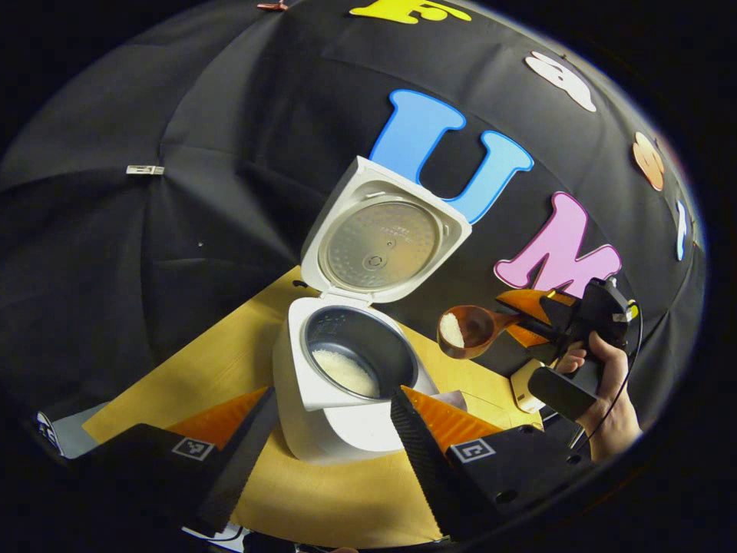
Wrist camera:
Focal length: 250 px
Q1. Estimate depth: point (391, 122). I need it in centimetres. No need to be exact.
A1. around 42 cm

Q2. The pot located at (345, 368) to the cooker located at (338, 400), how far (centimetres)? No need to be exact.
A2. around 19 cm

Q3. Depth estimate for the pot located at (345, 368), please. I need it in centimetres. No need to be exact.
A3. around 43 cm

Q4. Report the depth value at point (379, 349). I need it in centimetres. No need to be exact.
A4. around 45 cm

